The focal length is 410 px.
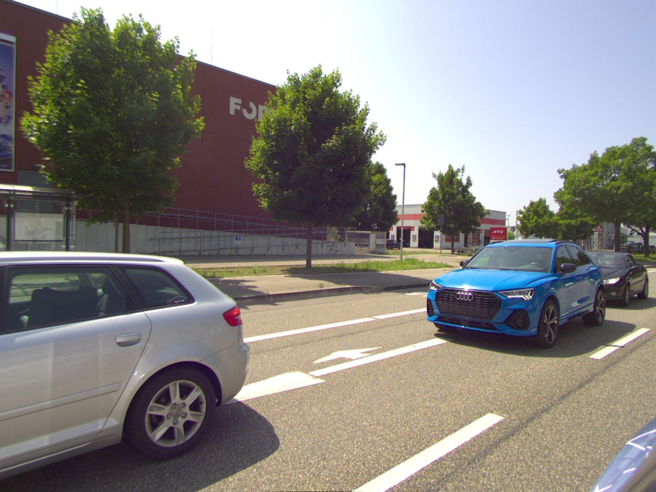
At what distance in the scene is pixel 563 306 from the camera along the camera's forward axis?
6.46 meters

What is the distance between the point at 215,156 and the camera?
26.9 m

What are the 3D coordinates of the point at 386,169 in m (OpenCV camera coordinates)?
(6.25, -7.87, 43.72)

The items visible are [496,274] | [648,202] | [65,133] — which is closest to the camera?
[496,274]

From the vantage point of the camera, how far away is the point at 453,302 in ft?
20.8

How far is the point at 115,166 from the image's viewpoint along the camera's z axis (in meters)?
10.6

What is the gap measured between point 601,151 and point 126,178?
144 feet

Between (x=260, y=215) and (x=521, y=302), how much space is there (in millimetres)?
25038

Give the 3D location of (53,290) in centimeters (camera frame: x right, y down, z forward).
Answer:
(-206, 32, 298)

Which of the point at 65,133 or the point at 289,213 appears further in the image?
the point at 289,213

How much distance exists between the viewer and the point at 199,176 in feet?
86.0

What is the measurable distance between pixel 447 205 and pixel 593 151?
1344 centimetres

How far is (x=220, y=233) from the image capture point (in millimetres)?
25572

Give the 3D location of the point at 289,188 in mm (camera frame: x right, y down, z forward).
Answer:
(-1617, -2289, 16739)

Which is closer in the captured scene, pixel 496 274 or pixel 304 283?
pixel 496 274

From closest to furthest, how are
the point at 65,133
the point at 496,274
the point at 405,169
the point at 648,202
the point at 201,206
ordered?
the point at 496,274 → the point at 65,133 → the point at 405,169 → the point at 201,206 → the point at 648,202

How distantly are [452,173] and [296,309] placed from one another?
36.1 m

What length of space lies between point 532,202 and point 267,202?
5032 centimetres

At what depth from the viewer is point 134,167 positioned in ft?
37.2

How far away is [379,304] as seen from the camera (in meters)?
10.3

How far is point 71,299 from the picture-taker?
3.06 metres

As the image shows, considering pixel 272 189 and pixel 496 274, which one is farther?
pixel 272 189

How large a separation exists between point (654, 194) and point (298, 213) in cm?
3238
